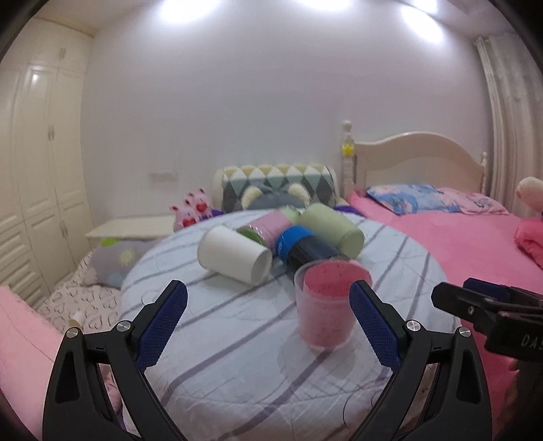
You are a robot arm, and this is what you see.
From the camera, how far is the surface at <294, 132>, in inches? Approximately 49.7 in
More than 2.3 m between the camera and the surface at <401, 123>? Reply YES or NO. NO
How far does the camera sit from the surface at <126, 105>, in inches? Approximately 46.6 in
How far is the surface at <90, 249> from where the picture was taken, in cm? Approximately 119.8 cm
